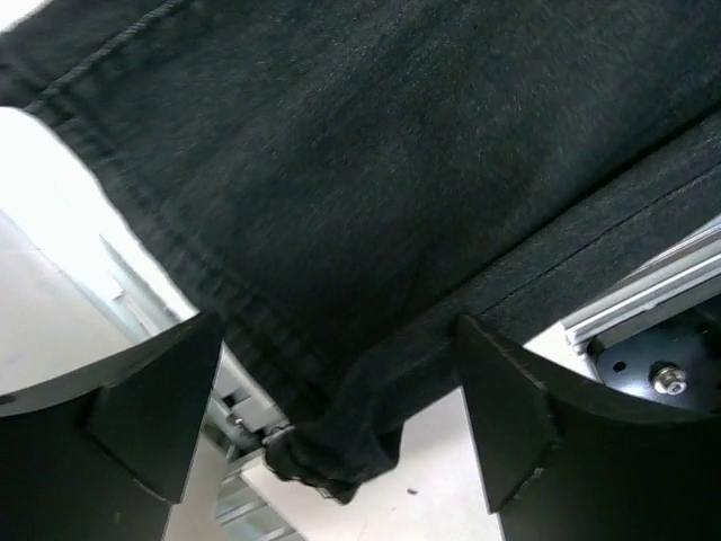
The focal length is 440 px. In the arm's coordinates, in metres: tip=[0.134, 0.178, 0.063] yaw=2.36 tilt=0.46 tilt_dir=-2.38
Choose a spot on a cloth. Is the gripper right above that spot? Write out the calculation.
Cloth: at (349, 174)
Where the gripper would land: (339, 271)
Error right in the image ≈ 0.005 m
Error up in the image ≈ 0.043 m
Image right, in the arm's axes = (cos(yaw), sin(yaw)) = (cos(2.36), sin(2.36)) = (-0.710, 0.704)
Image up, in the arm's axes = (-sin(yaw), cos(yaw)) = (-0.704, -0.710)
Move = error right · image right + error up · image up = 0.005 · (-0.710, 0.704) + 0.043 · (-0.704, -0.710) = (-0.034, -0.027) m
Target = tip + move = (0.134, 0.178) + (-0.034, -0.027) = (0.100, 0.151) m
Distance to move = √((-0.034)² + (-0.027)²) = 0.043 m
Lined up (within 0.02 m)? 0.043 ≥ 0.02, so no
